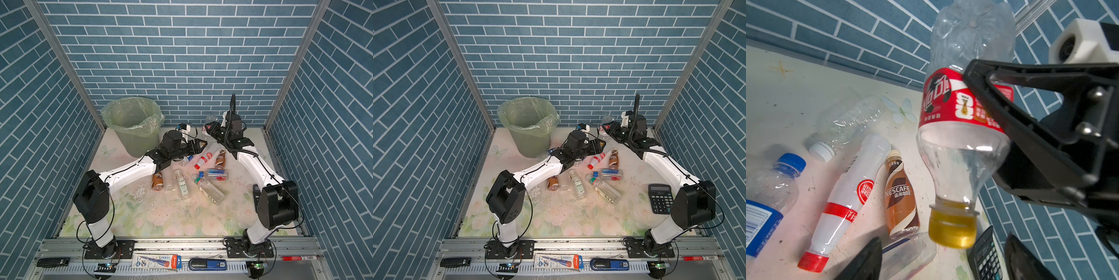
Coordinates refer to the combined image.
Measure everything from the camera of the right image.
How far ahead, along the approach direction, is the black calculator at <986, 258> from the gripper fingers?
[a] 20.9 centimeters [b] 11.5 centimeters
a
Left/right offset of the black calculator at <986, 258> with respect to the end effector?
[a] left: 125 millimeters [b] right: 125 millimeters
b
